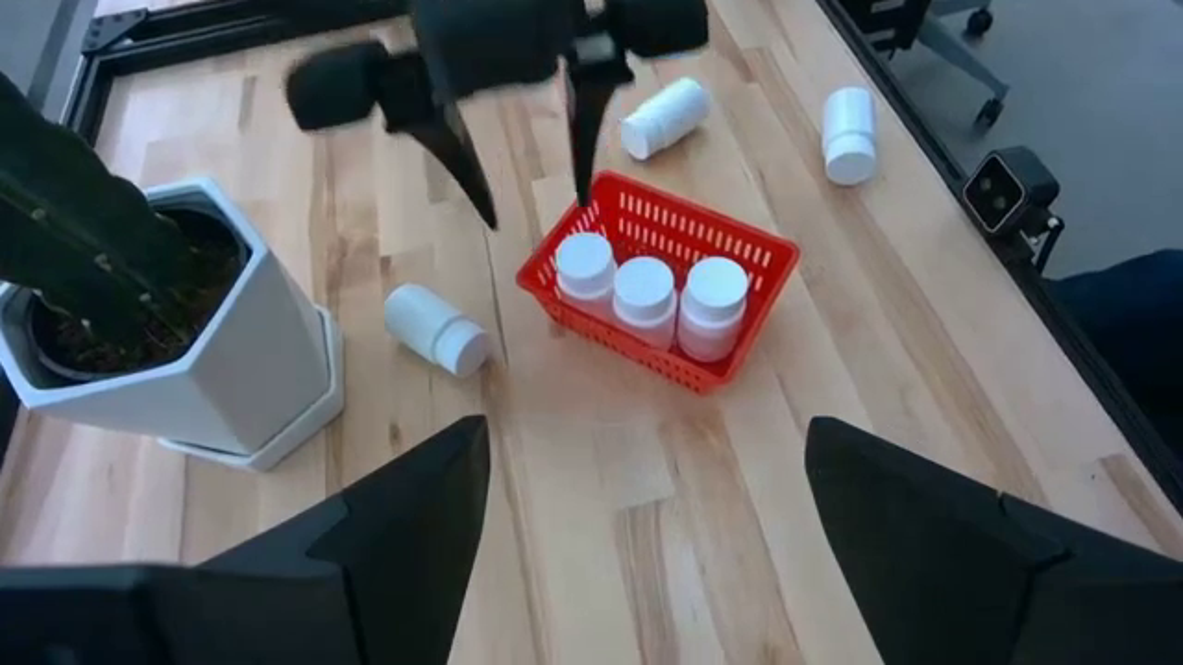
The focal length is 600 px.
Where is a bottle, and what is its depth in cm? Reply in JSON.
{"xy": [712, 294], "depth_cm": 35.1}
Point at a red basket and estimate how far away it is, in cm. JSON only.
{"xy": [655, 224], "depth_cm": 43.7}
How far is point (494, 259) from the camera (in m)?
0.468
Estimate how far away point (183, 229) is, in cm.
33.8
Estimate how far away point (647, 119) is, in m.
0.479
